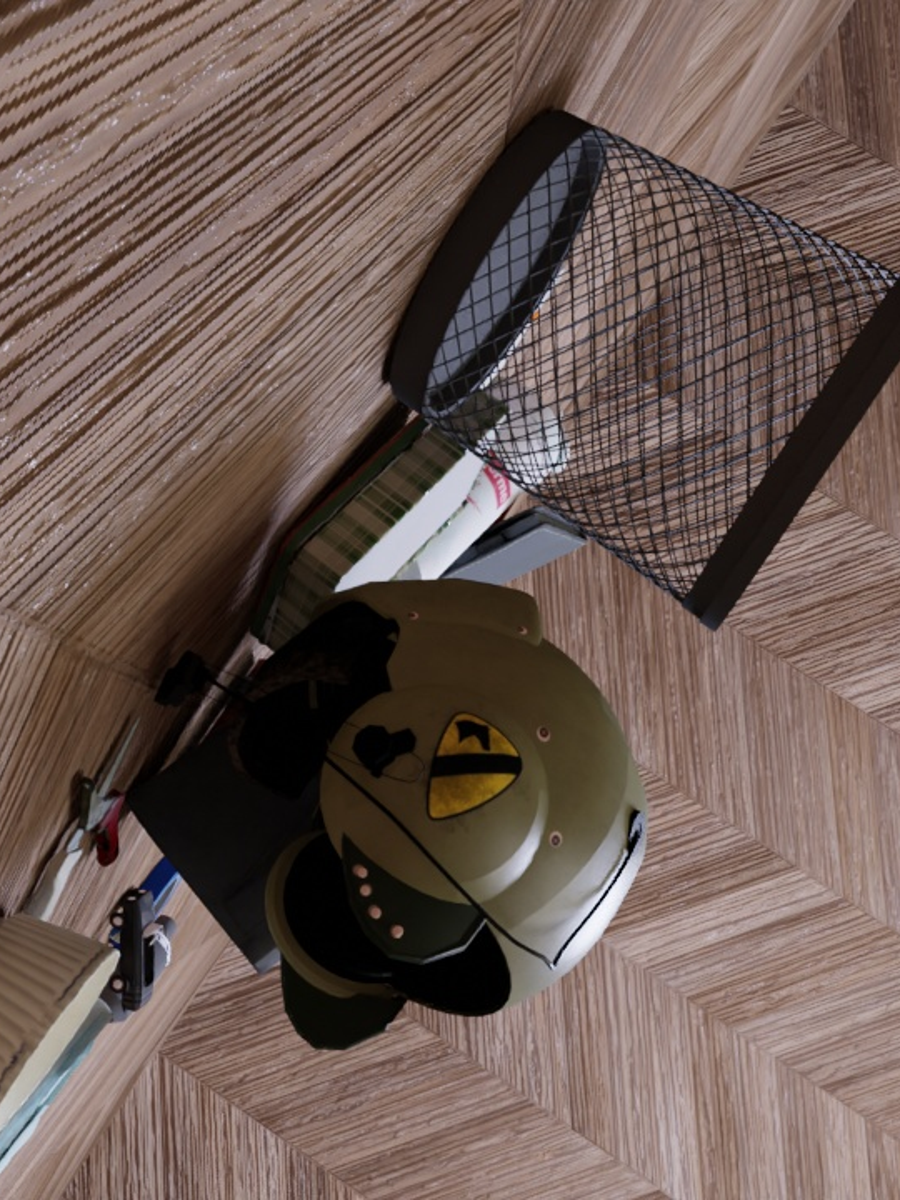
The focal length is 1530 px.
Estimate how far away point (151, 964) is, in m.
1.32
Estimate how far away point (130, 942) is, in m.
1.18
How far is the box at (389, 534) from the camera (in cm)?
98.1
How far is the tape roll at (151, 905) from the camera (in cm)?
128.9
